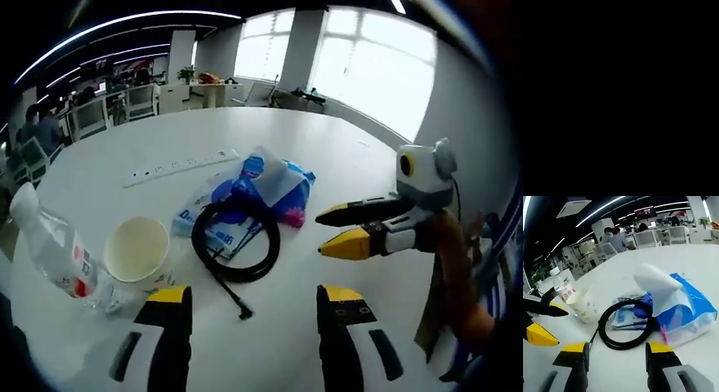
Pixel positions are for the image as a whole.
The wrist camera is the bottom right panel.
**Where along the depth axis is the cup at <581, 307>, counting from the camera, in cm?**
25.2

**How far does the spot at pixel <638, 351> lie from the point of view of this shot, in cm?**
17.2

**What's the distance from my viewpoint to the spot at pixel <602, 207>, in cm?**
324.4

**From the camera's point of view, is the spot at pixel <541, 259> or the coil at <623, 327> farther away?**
spot at pixel <541, 259>

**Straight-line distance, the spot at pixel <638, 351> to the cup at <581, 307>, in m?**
0.171

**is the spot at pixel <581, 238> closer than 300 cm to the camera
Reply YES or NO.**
NO

